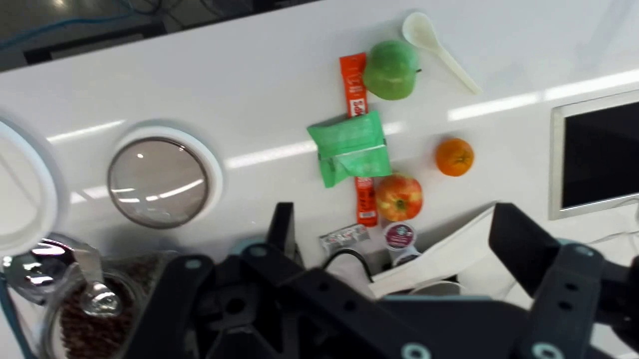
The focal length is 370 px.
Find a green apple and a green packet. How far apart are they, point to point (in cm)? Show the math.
Green apple: pixel (391, 59), depth ≈ 43.1 cm
Green packet: pixel (349, 140), depth ≈ 49.1 cm
Difference across the image ≈ 10.0 cm
Depth difference = 49.1 - 43.1 = 6.0 cm
Distance = √(difference across the image² + depth difference²) = √(10.0² + 6.0²) = 11.7 cm
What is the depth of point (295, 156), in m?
0.524
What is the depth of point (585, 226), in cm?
59.8
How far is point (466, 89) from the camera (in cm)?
50.2
